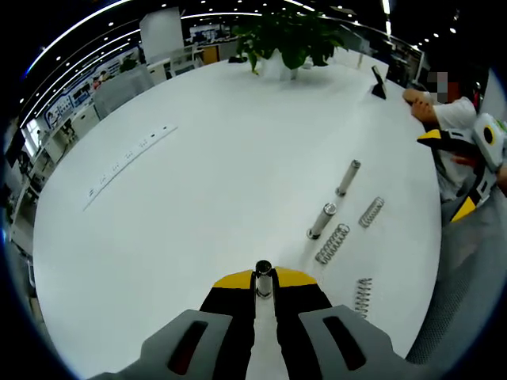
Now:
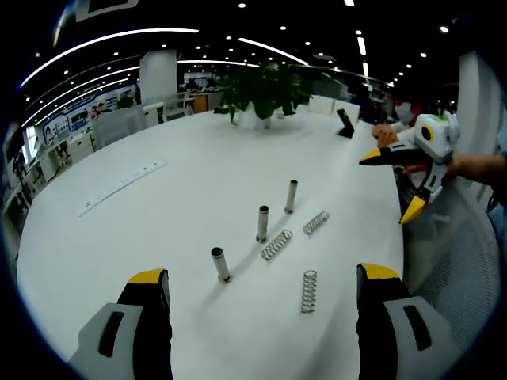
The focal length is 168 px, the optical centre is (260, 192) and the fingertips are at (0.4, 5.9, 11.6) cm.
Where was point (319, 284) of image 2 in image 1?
[372, 291]
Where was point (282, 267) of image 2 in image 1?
[337, 272]
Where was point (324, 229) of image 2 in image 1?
[379, 218]
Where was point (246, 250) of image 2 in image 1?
[298, 252]
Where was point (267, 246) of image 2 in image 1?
[323, 246]
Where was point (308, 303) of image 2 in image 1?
[361, 313]
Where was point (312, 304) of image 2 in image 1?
[364, 315]
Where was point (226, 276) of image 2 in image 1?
[266, 292]
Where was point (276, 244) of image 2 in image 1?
[333, 243]
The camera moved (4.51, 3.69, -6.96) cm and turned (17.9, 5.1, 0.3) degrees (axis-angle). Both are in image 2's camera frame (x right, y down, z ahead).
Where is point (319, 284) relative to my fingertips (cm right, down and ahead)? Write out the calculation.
In image 1: (372, 291)
Lens distortion: too large to triangulate
Depth by eye ~ 17.7 cm
Right of the camera ~ 7.4 cm
Down from the camera ~ 11.5 cm
Offset = (right, down, depth) - fingertips = (7.4, 11.5, 17.7) - (0.4, 5.9, 11.6) = (7.0, 5.6, 6.1) cm
Would the fingertips close on that exact spot? no
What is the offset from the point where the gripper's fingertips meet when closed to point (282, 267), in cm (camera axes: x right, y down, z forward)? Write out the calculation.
In image 1: (337, 272)
Lens distortion: too large to triangulate
Depth by eye ~ 19.8 cm
Right of the camera ~ 2.8 cm
Down from the camera ~ 9.7 cm
Offset = (right, down, depth) - fingertips = (2.8, 9.7, 19.8) - (0.4, 5.9, 11.6) = (2.4, 3.8, 8.2) cm
Would the fingertips close on that exact spot? no
